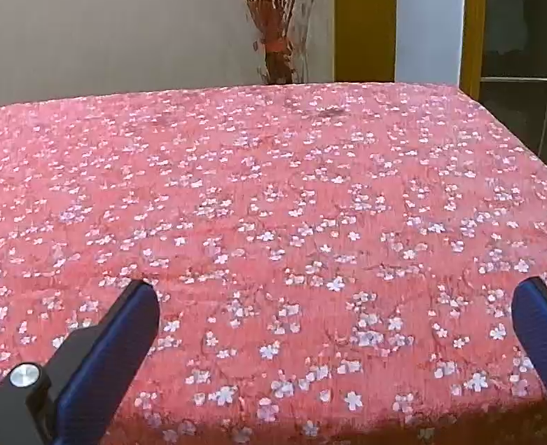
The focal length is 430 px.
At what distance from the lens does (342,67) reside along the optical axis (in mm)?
1068

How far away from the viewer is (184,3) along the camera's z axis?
100.7 cm

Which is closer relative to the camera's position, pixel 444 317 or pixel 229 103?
pixel 444 317

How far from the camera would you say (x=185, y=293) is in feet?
0.899

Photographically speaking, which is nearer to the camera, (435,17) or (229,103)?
(229,103)

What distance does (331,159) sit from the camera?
430 mm

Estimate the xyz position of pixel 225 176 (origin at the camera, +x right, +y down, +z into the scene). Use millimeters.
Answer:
(-47, -43, 410)

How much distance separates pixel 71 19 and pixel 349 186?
3.453 ft

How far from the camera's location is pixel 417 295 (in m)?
0.256

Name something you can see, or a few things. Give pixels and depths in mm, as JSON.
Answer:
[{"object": "vase", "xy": [276, 49], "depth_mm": 741}]

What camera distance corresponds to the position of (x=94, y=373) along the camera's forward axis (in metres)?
0.082

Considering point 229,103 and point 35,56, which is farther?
point 35,56

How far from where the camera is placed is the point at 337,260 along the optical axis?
294 mm

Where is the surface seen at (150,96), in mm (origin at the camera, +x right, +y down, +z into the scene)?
(-209, -203, 678)

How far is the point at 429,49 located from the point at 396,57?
0.096 meters

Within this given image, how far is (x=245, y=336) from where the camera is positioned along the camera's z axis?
0.241 m

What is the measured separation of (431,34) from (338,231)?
0.933 metres

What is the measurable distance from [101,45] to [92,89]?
5.24 inches
